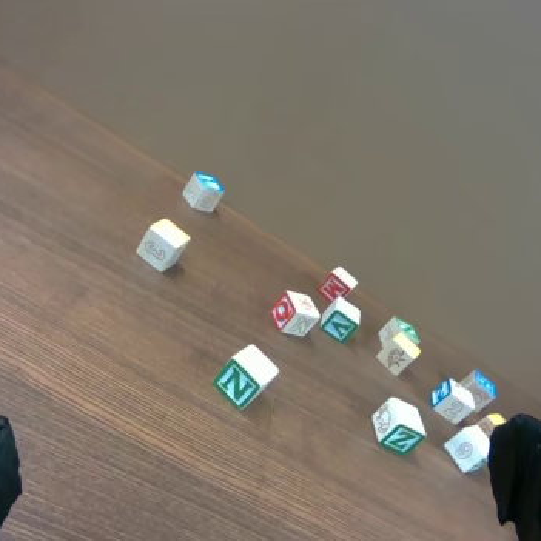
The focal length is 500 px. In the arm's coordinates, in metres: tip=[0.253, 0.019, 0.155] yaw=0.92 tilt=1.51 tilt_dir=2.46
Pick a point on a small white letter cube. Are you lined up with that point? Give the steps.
Small white letter cube: pixel (164, 241)
Going straight down, the gripper lands: below the image
Error right in the image: about -0.008 m
Error up in the image: about 0.308 m
Image right, in the arm's axes = (cos(yaw), sin(yaw)) = (cos(0.92), sin(0.92)) = (0.606, 0.796)
Image up, in the arm's axes = (-sin(yaw), cos(yaw)) = (-0.796, 0.606)
Move = error right * image right + error up * image up = -0.008 * (0.606, 0.796) + 0.308 * (-0.796, 0.606) = (-0.250, 0.180) m
Target = tip + move = (0.253, 0.019) + (-0.250, 0.180) = (0.003, 0.199) m
Distance to move = sqrt((-0.250)^2 + 0.180^2) = 0.308 m
Lined up (within 0.02 m)? 0.308 >= 0.02, so no
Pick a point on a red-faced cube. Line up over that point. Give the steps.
Red-faced cube: pixel (295, 310)
Going straight down, the gripper lands: below the image
Error right in the image: about 0.125 m
Error up in the image: about 0.310 m
Image right, in the arm's axes = (cos(yaw), sin(yaw)) = (cos(0.92), sin(0.92)) = (0.606, 0.796)
Image up, in the arm's axes = (-sin(yaw), cos(yaw)) = (-0.796, 0.606)
Move = error right * image right + error up * image up = 0.125 * (0.606, 0.796) + 0.310 * (-0.796, 0.606) = (-0.171, 0.287) m
Target = tip + move = (0.253, 0.019) + (-0.171, 0.287) = (0.082, 0.306) m
Distance to move = sqrt((-0.171)^2 + 0.287^2) = 0.334 m
Lined up already (within 0.02 m)? 0.334 >= 0.02, so no
